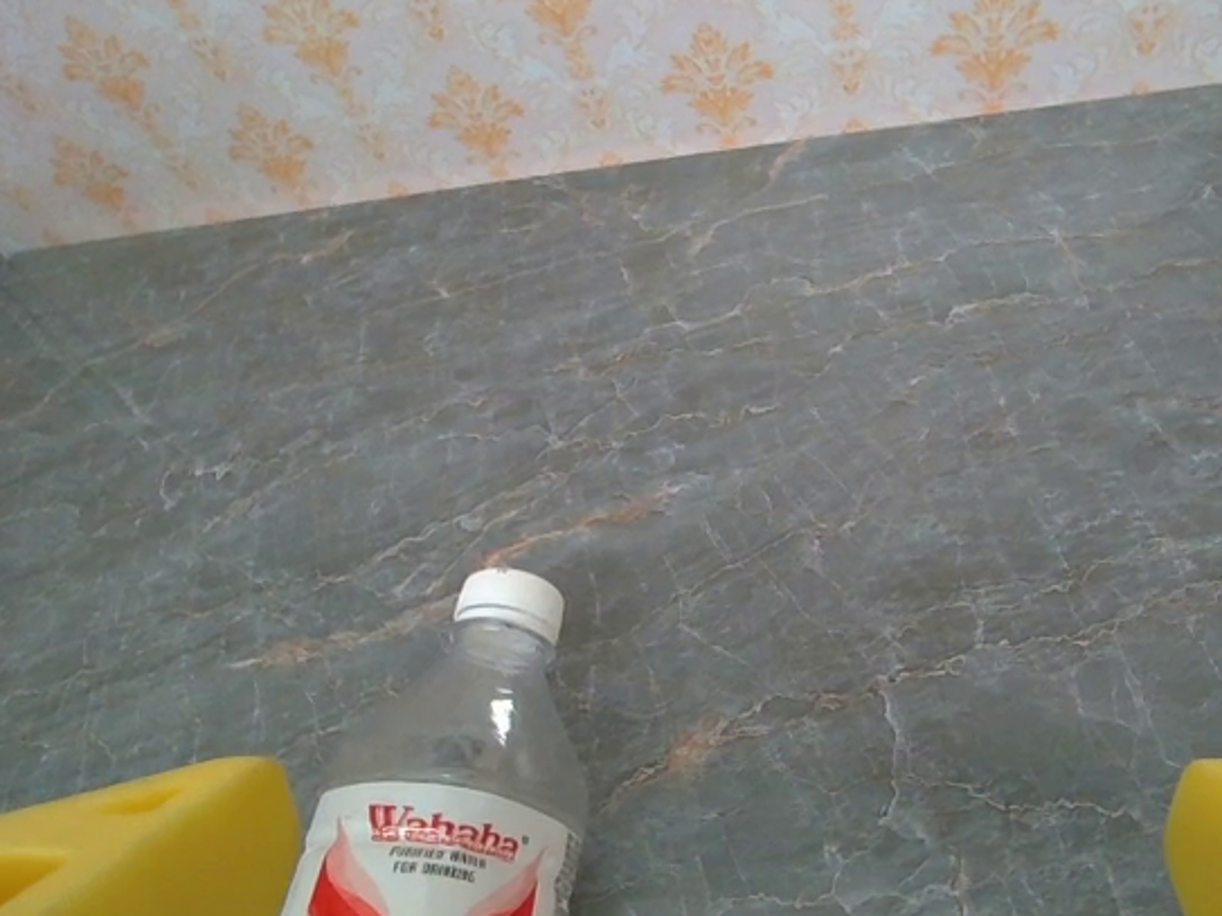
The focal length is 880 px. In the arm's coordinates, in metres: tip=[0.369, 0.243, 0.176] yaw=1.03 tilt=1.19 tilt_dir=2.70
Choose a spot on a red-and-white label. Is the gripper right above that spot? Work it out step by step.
Red-and-white label: at (428, 899)
Going straight down, the gripper lands: below the picture
Offset right in the picture: about -0.094 m
Offset up in the picture: about 0.022 m
Picture right, in the arm's axes = (cos(yaw), sin(yaw)) = (cos(1.03), sin(1.03)) = (0.515, 0.857)
Picture up, in the arm's axes = (-sin(yaw), cos(yaw)) = (-0.857, 0.515)
Move = offset right * picture right + offset up * picture up = -0.094 * (0.515, 0.857) + 0.022 * (-0.857, 0.515) = (-0.067, -0.069) m
Goal = tip + move = (0.369, 0.243) + (-0.067, -0.069) = (0.302, 0.174) m
Length of the move = sqrt((-0.067)^2 + (-0.069)^2) = 0.096 m
Lined up (within 0.02 m)? 0.096 >= 0.02, so no
